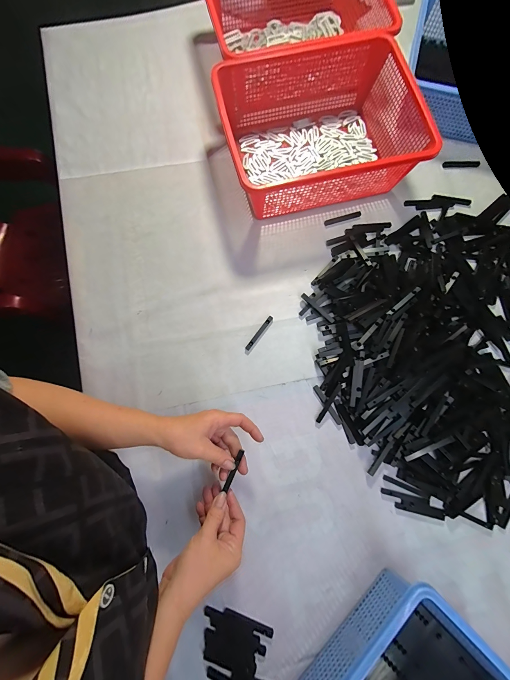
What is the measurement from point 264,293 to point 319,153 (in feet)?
1.15

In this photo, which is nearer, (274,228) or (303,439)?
(303,439)

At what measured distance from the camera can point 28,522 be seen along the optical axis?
7.07 inches

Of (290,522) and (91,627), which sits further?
(290,522)

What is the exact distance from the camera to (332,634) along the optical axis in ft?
1.30

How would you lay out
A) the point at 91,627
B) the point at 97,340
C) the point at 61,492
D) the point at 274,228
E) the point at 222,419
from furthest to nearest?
1. the point at 274,228
2. the point at 97,340
3. the point at 222,419
4. the point at 61,492
5. the point at 91,627

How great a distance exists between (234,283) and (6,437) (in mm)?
400

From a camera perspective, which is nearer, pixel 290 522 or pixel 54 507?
pixel 54 507

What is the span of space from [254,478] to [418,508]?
0.894ft

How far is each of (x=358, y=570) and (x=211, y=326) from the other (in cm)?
46.1

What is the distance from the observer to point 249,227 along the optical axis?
0.55m

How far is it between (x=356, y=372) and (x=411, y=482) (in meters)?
0.20

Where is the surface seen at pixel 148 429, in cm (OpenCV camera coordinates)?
(-13.5, 11.4, 33.8)

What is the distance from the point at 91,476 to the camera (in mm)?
235

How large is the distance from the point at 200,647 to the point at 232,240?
26.51 inches

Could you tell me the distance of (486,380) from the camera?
0.45 meters

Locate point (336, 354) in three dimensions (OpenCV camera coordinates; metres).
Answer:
(0.141, 0.026, 0.463)

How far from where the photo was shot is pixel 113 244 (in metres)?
0.53

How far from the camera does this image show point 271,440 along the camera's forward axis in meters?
0.45

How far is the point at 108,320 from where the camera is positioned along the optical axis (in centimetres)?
49.1

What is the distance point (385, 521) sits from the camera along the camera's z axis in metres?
0.43

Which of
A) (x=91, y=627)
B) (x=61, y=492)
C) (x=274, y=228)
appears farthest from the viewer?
(x=274, y=228)

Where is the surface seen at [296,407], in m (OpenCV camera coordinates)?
(0.072, 0.118, 0.466)
